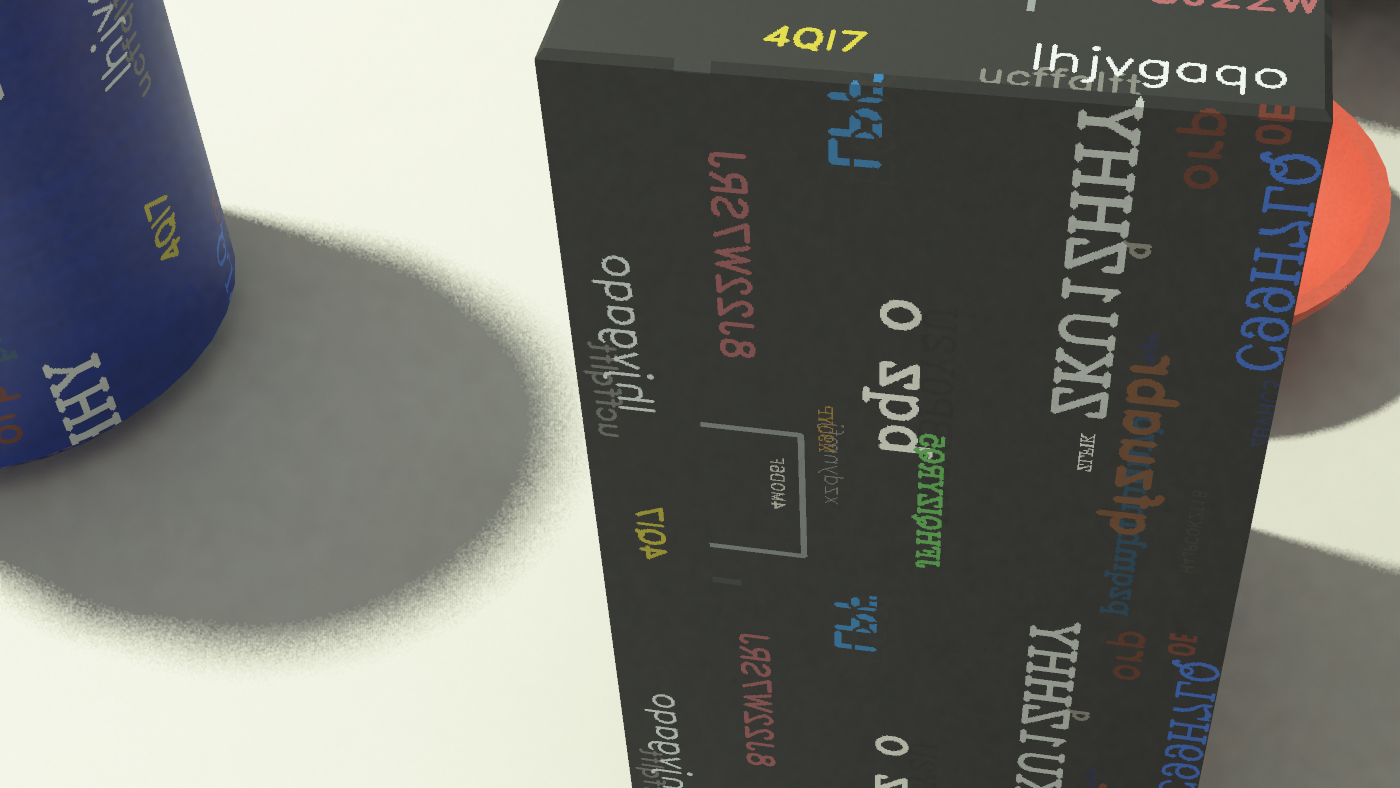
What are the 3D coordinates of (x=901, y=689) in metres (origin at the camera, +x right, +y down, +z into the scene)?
(0.024, 0.036, 0.253)

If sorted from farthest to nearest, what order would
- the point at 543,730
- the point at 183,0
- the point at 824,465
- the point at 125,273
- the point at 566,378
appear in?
the point at 183,0 > the point at 566,378 > the point at 125,273 > the point at 543,730 > the point at 824,465

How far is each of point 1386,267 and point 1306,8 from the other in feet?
0.58

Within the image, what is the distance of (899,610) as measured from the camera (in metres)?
0.24

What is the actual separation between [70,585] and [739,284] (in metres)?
0.16

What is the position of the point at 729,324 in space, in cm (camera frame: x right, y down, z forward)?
(0.3, -0.7, 21.5)

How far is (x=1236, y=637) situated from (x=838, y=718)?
7.7 centimetres

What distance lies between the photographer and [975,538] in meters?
0.23

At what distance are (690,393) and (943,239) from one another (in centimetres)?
3.6

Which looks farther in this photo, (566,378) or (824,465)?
(566,378)

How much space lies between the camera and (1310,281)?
34.5cm

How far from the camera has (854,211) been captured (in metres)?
0.20

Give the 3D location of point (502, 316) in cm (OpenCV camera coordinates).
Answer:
(-3.4, -1.4, 36.3)

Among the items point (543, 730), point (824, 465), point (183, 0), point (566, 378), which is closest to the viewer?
point (824, 465)

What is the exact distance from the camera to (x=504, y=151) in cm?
39.6

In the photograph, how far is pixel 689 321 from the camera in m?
0.22

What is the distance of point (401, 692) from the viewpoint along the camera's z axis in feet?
1.01

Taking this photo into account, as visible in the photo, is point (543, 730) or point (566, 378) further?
point (566, 378)

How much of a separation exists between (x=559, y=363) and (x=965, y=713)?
0.403 feet

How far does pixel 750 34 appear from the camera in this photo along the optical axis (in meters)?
0.20

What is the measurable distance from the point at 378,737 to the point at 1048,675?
0.10m

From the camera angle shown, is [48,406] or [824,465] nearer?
[824,465]

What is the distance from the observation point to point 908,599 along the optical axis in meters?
0.24
